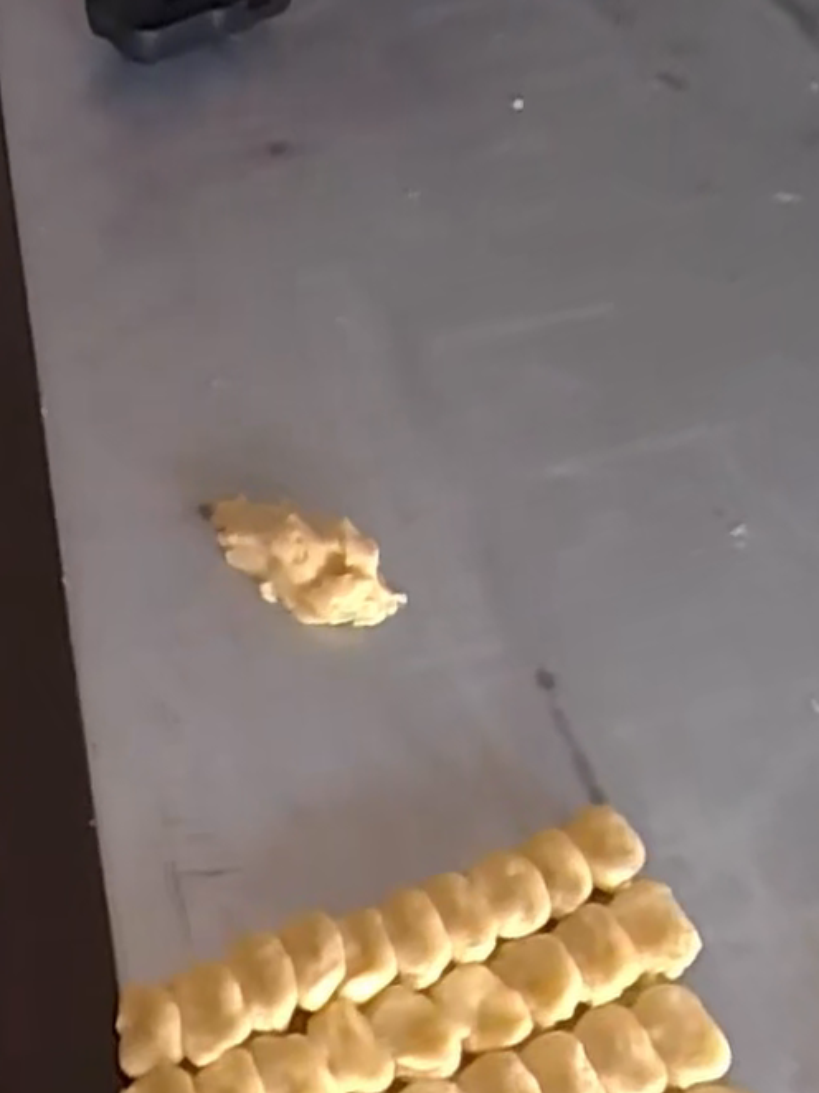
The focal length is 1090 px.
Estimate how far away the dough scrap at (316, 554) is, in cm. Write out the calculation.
Opposite edges: (220, 550), (406, 595)
Real span: about 6.6 cm
Apparent span = sqrt((406 - 220)^2 + (595 - 550)^2) = 191 px
Depth = focal length * real span / apparent span = 1090 * 6.6 / 191 = 37.7 cm
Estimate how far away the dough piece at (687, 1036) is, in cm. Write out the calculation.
Opposite edges: (658, 982), (708, 1082)
Real span: about 3.0 cm
Apparent span = sqrt((708 - 658)^2 + (1082 - 982)^2) = 112 px
Depth = focal length * real span / apparent span = 1090 * 3.0 / 112 = 29.2 cm
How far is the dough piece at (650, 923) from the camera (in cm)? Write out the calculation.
Opposite edges: (629, 883), (682, 974)
Real span: about 3.0 cm
Apparent span = sqrt((682 - 629)^2 + (974 - 883)^2) = 105 px
Depth = focal length * real span / apparent span = 1090 * 3.0 / 105 = 31.1 cm
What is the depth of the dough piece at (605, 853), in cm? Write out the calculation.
Opposite edges: (587, 806), (628, 882)
Real span: about 2.5 cm
Apparent span = sqrt((628 - 587)^2 + (882 - 806)^2) = 86 px
Depth = focal length * real span / apparent span = 1090 * 2.5 / 86 = 31.7 cm
